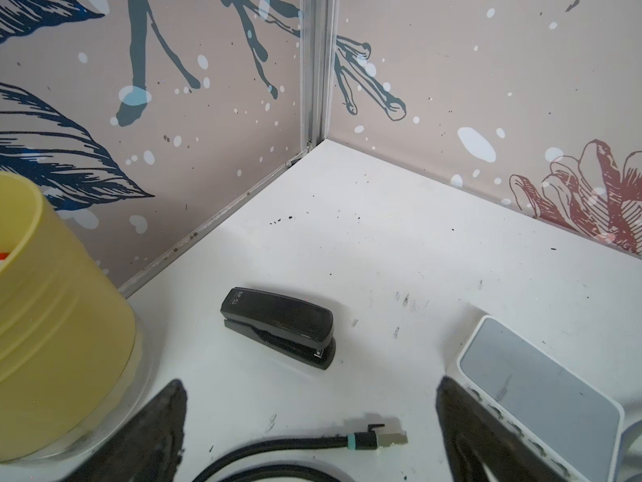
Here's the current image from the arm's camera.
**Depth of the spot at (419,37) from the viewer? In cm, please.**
about 37.2 cm

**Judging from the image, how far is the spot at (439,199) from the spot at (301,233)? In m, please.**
about 0.206 m

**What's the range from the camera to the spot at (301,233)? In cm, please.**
about 34.0 cm

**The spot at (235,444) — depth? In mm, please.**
about 200 mm

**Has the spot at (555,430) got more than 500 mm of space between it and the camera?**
nope

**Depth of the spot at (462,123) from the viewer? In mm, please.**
about 404 mm

